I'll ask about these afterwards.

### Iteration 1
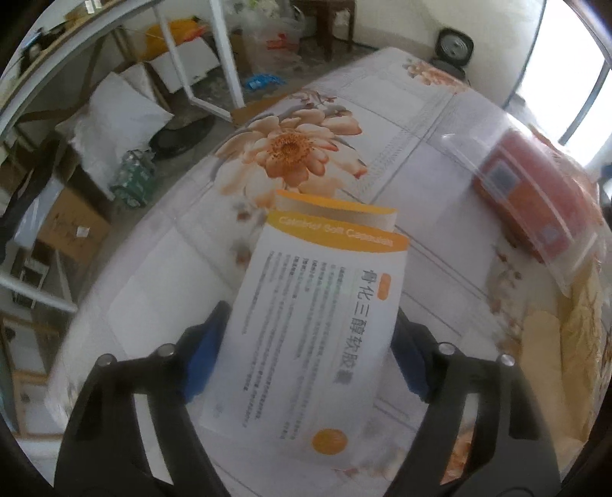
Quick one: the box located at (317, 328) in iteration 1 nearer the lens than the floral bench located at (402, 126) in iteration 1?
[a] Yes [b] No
a


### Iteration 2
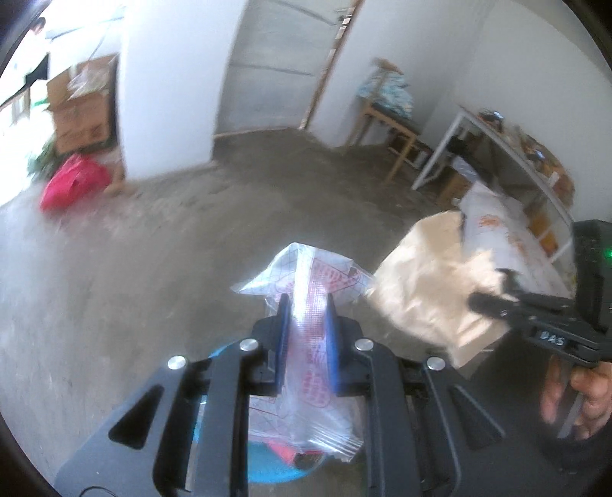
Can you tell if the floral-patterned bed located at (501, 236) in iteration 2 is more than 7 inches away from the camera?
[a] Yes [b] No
a


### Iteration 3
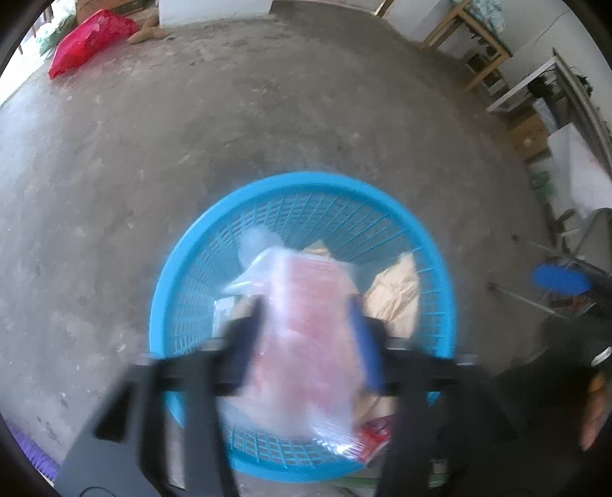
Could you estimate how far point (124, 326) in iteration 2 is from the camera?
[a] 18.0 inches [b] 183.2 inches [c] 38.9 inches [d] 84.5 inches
a

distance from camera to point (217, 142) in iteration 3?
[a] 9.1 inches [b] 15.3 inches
b


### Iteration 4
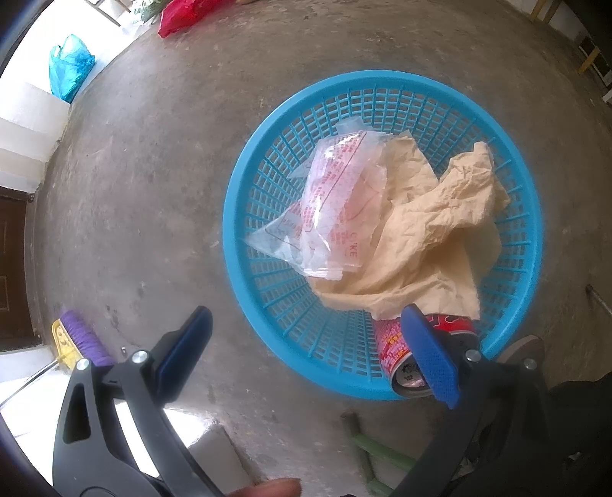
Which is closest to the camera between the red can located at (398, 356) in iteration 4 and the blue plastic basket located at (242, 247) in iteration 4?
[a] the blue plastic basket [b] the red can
b

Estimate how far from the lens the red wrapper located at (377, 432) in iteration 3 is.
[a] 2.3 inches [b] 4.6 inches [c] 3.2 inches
b


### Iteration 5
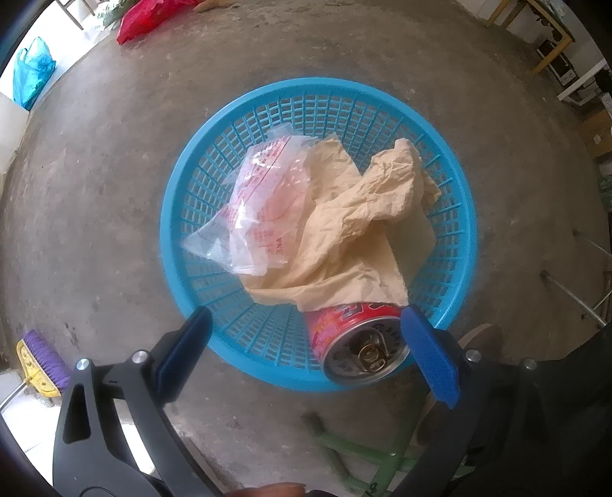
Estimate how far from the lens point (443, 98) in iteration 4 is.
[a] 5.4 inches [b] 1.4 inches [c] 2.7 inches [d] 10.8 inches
a

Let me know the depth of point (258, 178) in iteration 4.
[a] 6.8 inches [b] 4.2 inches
a

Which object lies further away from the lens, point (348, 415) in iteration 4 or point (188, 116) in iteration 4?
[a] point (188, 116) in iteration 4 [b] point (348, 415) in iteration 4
a

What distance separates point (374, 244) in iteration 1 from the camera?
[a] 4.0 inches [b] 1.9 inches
a

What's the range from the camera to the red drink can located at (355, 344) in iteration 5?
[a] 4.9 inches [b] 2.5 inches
a

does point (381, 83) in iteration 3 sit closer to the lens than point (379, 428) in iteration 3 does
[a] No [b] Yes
a

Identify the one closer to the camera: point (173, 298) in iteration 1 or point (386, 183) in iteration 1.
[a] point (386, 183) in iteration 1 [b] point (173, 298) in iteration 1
b

